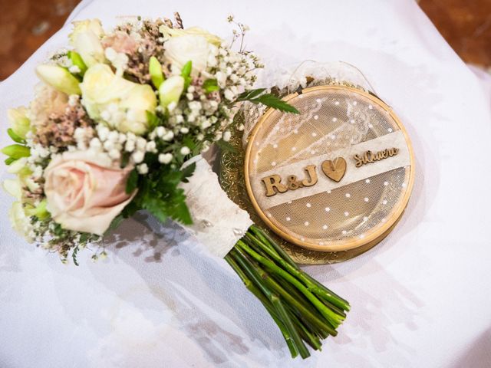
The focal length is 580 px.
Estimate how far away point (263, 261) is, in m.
0.481
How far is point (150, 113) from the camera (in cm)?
40.6
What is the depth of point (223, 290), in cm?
53.4
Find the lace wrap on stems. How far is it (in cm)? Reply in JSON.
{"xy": [213, 211], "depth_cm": 47.6}
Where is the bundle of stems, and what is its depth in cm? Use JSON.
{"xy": [288, 291], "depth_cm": 49.4}
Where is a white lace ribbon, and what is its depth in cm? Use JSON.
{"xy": [346, 179], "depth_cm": 52.0}
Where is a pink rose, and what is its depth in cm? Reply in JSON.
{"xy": [85, 191], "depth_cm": 39.2}
